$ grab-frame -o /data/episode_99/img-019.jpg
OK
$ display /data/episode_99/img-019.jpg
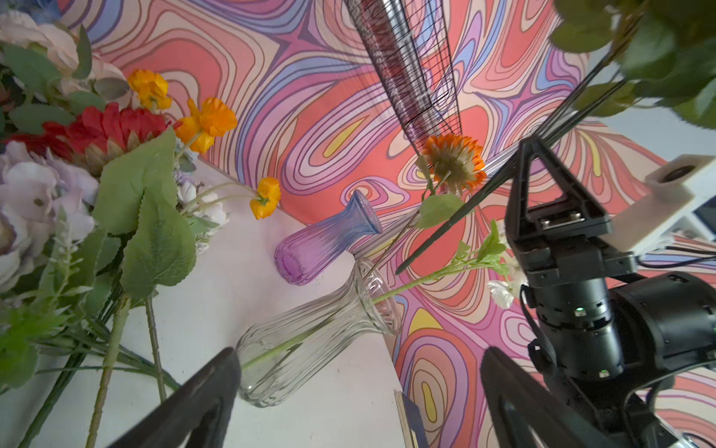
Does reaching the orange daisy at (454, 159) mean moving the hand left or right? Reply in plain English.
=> From the hand's current position, the orange daisy at (454, 159) is to the right.
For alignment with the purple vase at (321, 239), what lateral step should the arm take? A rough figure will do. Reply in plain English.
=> The sideways correction needed to align the end effector with the purple vase at (321, 239) is 7 centimeters to the left.
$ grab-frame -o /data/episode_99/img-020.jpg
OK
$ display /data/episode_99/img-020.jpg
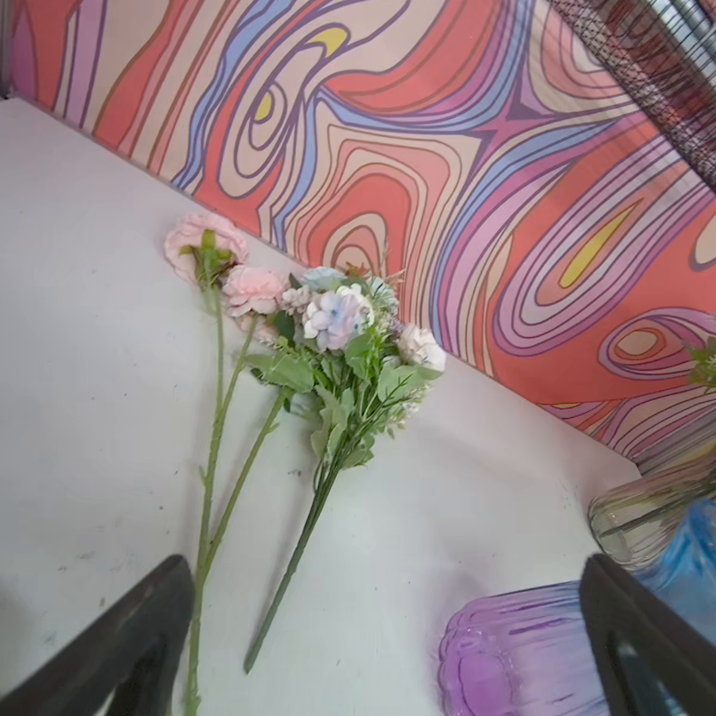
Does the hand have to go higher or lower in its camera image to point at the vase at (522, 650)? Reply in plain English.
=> The gripper, to aim squarely at the vase at (522, 650), must move in the image down.
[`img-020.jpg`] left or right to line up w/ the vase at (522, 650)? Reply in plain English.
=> With the gripper as reference, the vase at (522, 650) sits to the right.
